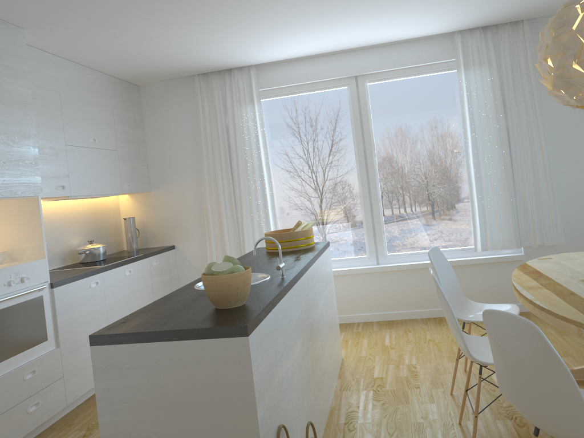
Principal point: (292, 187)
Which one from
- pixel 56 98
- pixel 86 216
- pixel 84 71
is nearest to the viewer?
pixel 56 98

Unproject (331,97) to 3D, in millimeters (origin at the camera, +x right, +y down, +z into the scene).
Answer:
(401, -922, 5176)

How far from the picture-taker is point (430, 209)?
5.00m

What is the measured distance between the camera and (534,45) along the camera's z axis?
15.5 feet

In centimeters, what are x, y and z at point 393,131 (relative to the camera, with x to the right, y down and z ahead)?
(102, -56, 506)

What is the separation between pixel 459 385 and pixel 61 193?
3.24m

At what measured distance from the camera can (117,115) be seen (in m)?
4.96

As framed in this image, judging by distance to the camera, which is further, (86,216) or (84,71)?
(86,216)

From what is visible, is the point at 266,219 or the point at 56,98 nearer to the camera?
the point at 56,98

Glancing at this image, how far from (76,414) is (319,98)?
11.5 feet

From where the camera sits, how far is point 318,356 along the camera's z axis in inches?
118

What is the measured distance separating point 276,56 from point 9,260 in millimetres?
2916

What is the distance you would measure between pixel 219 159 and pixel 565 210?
11.1 feet

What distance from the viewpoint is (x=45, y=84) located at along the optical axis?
3932 mm

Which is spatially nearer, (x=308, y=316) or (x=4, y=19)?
(x=308, y=316)

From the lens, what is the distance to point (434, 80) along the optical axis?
4981mm

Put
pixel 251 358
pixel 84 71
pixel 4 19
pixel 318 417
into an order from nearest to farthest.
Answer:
pixel 251 358, pixel 318 417, pixel 4 19, pixel 84 71

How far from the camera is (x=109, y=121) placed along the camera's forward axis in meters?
4.79

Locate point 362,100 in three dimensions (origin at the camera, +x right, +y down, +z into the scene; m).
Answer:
(0.71, -0.87, 5.08)

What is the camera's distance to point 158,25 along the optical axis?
146 inches

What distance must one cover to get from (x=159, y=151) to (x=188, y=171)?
39 centimetres

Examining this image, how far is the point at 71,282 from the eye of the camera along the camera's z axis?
366 cm

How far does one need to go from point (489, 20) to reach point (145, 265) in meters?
3.87
